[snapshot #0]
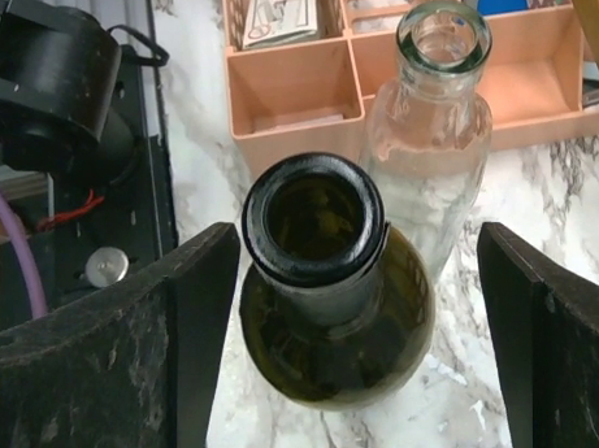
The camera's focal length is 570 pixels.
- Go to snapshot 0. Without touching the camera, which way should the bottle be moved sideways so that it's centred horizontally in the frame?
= left
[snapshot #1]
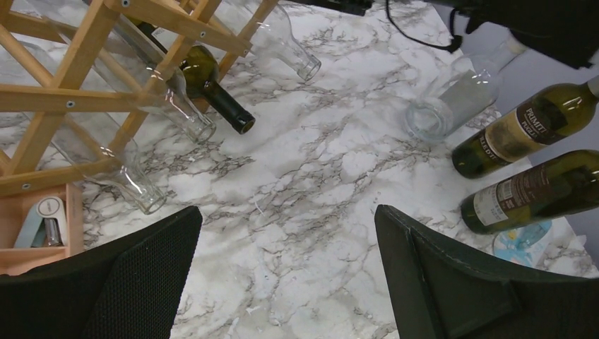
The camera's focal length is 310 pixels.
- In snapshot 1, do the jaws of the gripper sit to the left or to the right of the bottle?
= left
